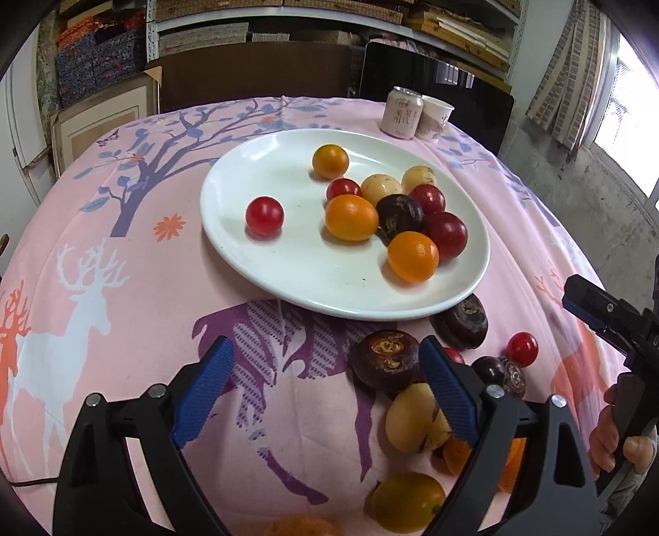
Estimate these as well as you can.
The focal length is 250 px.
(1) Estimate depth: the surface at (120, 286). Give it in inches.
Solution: It's 6.0 in away.
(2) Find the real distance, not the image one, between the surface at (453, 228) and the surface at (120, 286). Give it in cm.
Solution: Close to 26.8 cm.
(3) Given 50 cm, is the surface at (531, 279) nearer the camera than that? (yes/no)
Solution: yes
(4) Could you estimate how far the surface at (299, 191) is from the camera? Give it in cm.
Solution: The surface at (299, 191) sits about 23.6 cm away.
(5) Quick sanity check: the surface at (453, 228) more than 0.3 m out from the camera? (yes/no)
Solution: no
